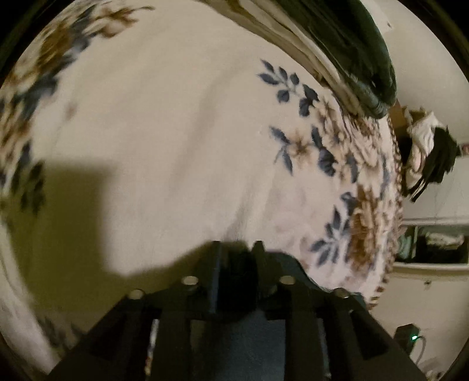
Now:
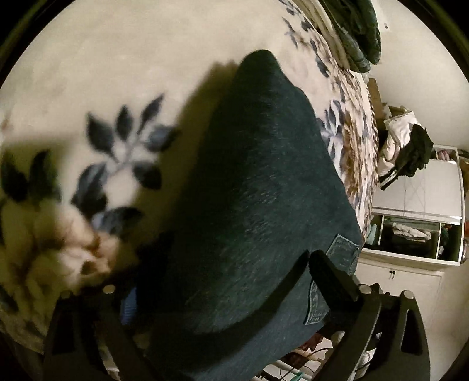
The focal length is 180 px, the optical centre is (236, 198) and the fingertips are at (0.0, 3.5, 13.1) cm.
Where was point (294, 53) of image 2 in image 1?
[286, 186]
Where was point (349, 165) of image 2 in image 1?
[358, 248]
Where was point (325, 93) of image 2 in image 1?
[329, 200]
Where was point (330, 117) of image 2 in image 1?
[334, 223]
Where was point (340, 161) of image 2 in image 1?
[346, 255]
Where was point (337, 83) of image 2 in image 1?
[348, 162]
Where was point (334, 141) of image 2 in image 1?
[338, 244]
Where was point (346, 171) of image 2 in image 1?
[353, 257]
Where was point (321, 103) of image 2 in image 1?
[321, 221]
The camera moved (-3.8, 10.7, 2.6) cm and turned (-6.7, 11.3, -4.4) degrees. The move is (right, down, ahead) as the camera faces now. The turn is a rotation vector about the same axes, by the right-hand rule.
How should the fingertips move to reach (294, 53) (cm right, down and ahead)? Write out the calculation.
Match in image 1: (286, 186)
Lens distortion: too large to triangulate
Depth by eye ≈ 11.7 cm
Right of the camera ≈ 5.3 cm
Down from the camera ≈ -13.1 cm
From the fingertips = (right, down, depth) - fingertips = (5.3, -13.1, 11.7) - (0.0, 3.5, 13.1) = (5.3, -16.6, -1.4) cm
Is that point where the fingertips would close? no
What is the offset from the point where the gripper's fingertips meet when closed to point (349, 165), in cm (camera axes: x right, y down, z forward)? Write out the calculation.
Match in image 1: (358, 248)
Lens distortion: too large to triangulate
Depth by eye ≈ 22.3 cm
Right of the camera ≈ 16.6 cm
Down from the camera ≈ -4.8 cm
From the fingertips = (right, down, depth) - fingertips = (16.6, -4.8, 22.3) - (0.0, 3.5, 13.1) = (16.6, -8.3, 9.2) cm
Is that point where the fingertips would close? no
